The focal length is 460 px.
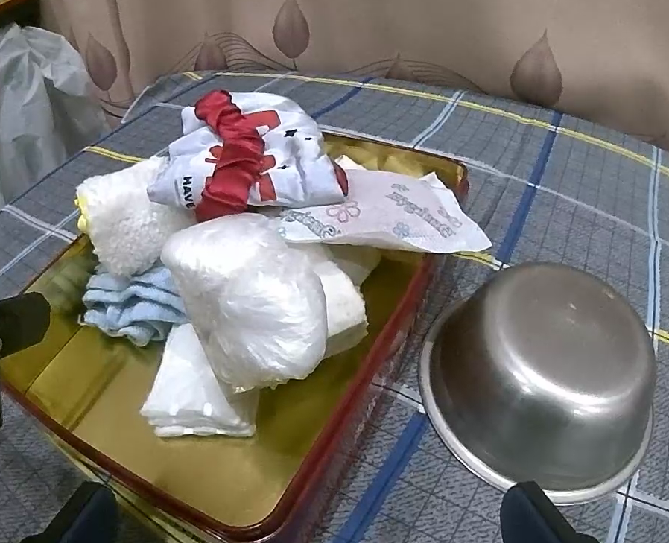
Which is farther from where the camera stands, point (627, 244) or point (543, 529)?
point (627, 244)

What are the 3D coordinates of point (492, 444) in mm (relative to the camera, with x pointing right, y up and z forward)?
(66, -69, 171)

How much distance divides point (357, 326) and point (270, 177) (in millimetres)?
75

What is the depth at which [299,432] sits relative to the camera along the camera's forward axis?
18.8 centimetres

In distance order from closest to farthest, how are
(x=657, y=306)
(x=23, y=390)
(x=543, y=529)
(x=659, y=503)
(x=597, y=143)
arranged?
(x=543, y=529) < (x=659, y=503) < (x=23, y=390) < (x=657, y=306) < (x=597, y=143)

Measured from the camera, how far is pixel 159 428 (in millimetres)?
184

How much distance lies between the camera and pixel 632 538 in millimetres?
140

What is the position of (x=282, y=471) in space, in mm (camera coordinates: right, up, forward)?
(-21, -81, 174)

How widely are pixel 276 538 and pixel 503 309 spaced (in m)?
0.128

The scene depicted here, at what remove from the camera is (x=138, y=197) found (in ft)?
0.666

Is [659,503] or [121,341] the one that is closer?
[659,503]

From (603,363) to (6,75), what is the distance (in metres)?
0.918

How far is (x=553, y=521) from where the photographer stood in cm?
7.7

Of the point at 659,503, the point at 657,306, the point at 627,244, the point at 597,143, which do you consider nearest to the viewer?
the point at 659,503

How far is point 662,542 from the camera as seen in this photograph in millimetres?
135

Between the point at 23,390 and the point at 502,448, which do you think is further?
the point at 23,390

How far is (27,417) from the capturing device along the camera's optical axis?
19.6 cm

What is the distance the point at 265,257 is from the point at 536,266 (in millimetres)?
130

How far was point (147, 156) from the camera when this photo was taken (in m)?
0.403

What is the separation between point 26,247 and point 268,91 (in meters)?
0.308

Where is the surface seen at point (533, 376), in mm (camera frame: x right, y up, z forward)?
(77, -38, 161)

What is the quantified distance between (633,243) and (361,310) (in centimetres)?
23.6

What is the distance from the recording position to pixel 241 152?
0.205 m
